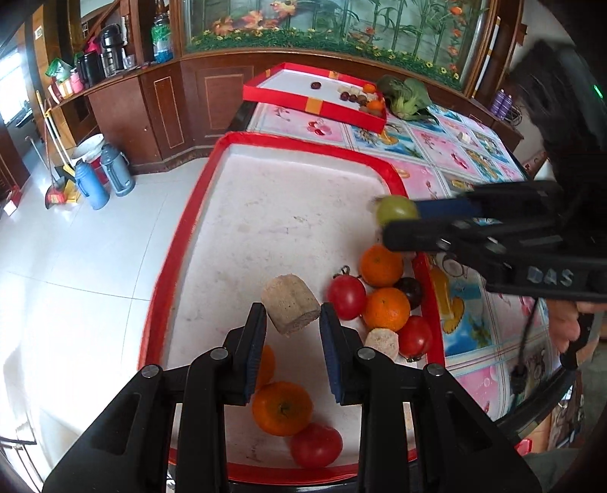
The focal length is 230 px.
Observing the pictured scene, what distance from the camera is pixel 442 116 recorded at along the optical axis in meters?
0.488

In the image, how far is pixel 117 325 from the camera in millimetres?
801

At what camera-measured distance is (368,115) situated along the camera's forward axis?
33.1 centimetres

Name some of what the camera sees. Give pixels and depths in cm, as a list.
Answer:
- beige chunk (290, 309): 10.6 cm
- dark plum (410, 292): 16.8 cm

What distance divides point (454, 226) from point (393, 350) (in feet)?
0.297

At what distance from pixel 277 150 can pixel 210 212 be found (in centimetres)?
11.0

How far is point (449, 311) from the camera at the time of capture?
185mm

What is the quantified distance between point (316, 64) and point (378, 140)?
1.004 meters

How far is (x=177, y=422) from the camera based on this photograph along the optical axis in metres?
0.100

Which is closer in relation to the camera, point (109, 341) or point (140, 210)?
point (109, 341)

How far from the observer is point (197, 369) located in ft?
0.216

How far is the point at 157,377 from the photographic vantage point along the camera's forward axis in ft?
0.198

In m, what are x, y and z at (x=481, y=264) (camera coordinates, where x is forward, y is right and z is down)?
(0.069, 0.074, 0.006)

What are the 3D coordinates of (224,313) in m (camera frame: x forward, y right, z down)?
(0.159, -0.049, 0.046)

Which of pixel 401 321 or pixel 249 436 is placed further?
pixel 401 321

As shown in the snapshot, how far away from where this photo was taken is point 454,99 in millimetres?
999

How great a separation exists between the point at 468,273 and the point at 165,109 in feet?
4.960
